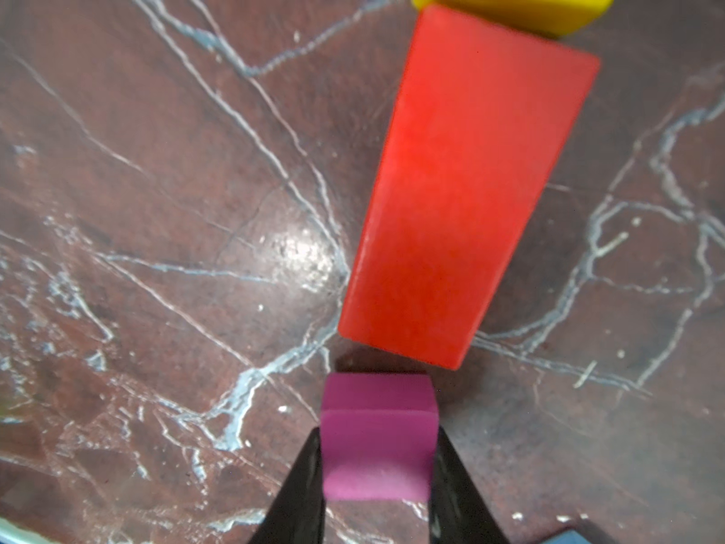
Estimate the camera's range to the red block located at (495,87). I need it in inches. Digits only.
1.9

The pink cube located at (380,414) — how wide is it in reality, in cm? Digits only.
3.0

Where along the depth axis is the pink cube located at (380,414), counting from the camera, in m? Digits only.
0.077

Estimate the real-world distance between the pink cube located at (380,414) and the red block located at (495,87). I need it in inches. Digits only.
2.8

